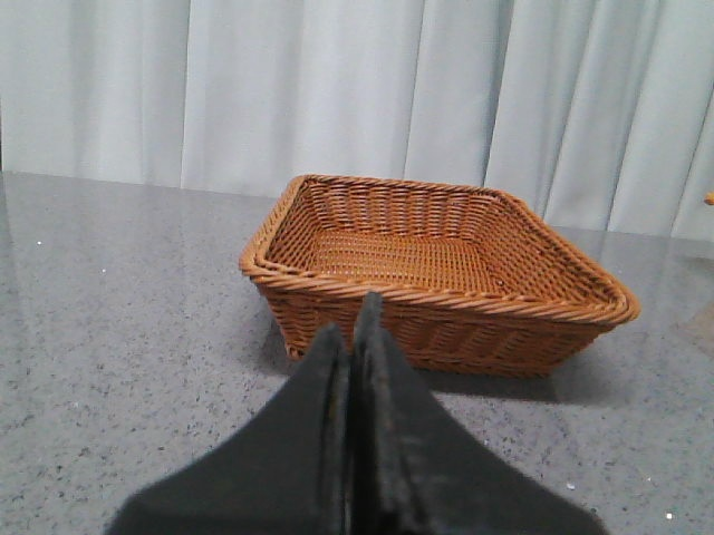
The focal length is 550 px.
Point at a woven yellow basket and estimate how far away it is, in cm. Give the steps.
Location: (489, 294)
Edge pixels: (240, 260), (630, 293)
Span in pixels = √((630 − 240)² + (293 − 260)²) = 391 px
Physical span ≈ 23.8 cm
Distance from the camera = focal length × physical span / span in pixels = 550 × 23.8 / 391 = 33.5 cm
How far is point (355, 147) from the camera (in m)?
0.770
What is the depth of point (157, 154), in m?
0.774
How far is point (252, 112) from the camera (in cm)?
75.8
